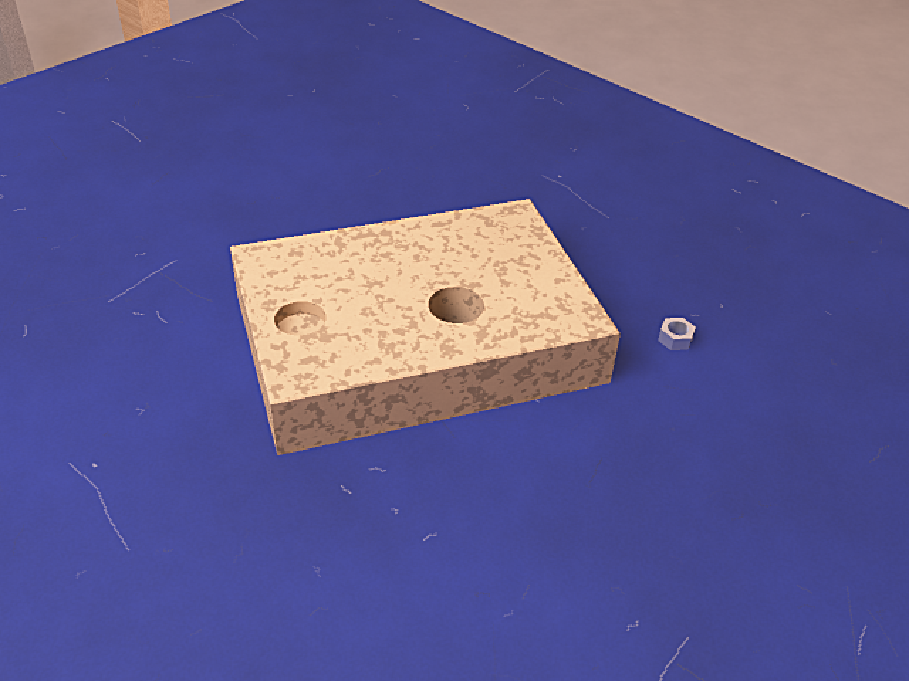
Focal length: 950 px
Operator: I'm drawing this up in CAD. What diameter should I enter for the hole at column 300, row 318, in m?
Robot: ~0.015 metres
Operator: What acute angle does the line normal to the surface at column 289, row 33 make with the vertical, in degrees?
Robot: ~0 deg
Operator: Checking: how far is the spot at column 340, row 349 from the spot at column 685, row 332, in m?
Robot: ~0.110 metres
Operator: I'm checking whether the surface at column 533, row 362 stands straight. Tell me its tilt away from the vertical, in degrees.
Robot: ~0 deg
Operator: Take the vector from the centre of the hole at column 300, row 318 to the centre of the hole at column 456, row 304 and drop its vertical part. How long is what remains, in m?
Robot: ~0.045 metres
